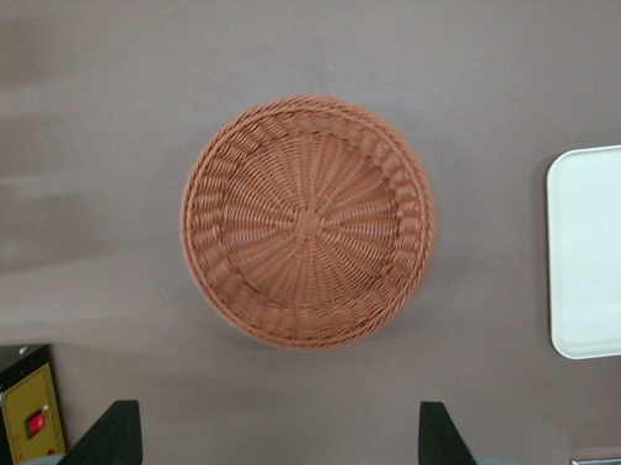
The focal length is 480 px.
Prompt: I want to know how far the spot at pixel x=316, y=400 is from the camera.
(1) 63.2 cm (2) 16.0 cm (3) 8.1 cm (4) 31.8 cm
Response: 1

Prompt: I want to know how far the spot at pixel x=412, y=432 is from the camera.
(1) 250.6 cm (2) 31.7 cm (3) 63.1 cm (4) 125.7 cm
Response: 3

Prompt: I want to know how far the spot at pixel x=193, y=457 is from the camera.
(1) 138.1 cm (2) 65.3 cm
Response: 2

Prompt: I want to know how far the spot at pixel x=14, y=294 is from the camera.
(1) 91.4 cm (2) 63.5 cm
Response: 2

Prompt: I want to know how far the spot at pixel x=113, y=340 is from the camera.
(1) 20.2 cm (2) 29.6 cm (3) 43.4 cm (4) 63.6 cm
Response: 4

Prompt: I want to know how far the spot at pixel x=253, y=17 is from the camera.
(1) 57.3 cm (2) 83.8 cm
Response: 1

